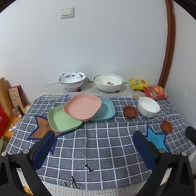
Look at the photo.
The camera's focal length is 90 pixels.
**farther from camera: the blue-patterned bowl located at [71, 79] or the white bowl located at [148, 107]?**
the blue-patterned bowl

**Which is nearer to the camera, would you say: pixel [73, 93] or the green plate located at [62, 120]?**
the green plate located at [62, 120]

**closest to cam between the teal plate located at [104, 111] and pixel [108, 155]?**
pixel [108, 155]

